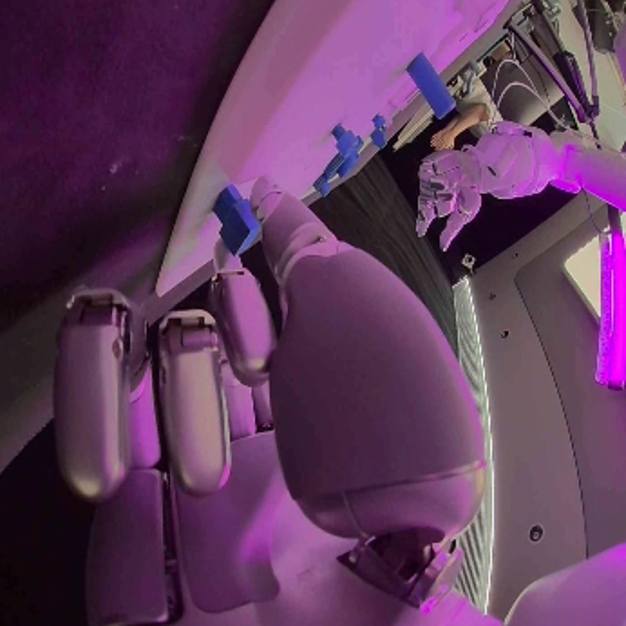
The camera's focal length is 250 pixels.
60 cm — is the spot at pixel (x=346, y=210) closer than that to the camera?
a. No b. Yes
a
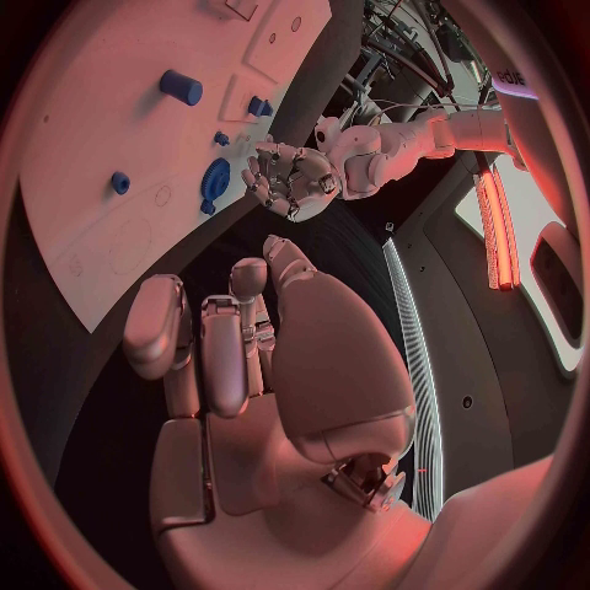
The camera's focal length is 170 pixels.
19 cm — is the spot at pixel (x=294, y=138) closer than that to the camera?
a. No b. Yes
a
